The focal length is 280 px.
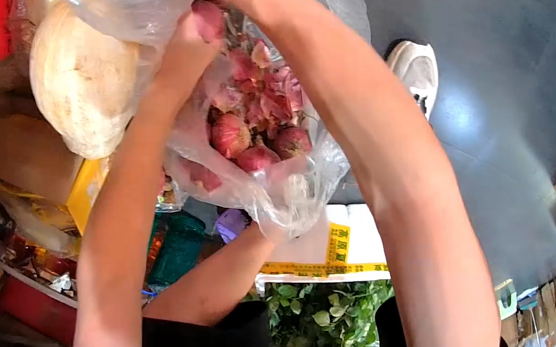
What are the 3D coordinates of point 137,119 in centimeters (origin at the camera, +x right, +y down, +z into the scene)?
(-15.2, -6.0, 28.1)

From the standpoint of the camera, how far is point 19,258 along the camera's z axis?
0.726 metres

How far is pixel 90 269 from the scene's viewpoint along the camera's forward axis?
188 millimetres

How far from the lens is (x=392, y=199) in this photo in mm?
161

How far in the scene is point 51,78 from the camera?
218mm

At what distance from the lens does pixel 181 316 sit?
0.341 meters

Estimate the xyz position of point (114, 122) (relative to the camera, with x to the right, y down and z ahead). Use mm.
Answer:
(-210, -67, 320)

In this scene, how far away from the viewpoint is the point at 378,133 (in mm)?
155

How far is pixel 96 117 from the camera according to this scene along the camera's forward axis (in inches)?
11.20

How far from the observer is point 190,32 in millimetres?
313

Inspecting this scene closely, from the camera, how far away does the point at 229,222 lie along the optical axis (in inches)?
31.19

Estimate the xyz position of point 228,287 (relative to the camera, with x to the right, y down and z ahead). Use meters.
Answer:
(-0.074, 0.188, 0.435)
